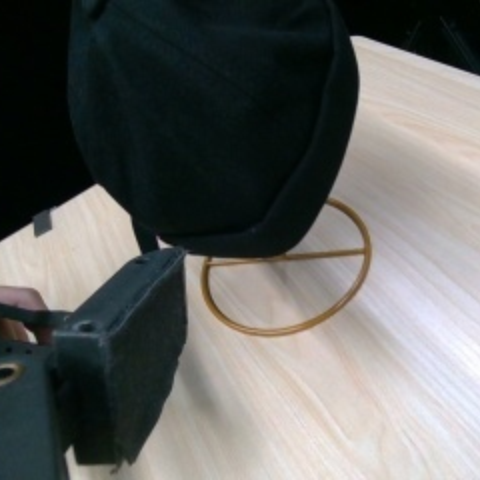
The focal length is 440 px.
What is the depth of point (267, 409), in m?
0.310
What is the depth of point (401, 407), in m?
0.286
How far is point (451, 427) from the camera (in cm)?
27.0
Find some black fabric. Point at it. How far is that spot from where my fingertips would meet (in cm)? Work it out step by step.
Where the fingertips would meet: at (331, 273), depth ≈ 11.2 cm
Black fabric: at (215, 85), depth ≈ 19.1 cm
Ahead = object depth - fingertip depth = 19.1 - 11.2 = 7.9 cm
Right of the fingertips ≈ -4.5 cm
Down from the fingertips ≈ -7.7 cm
Total distance = sqrt(ahead^2 + right^2 + down^2) = sqrt(7.9^2 + (-4.5)^2 + (-7.7)^2) = 11.9 cm
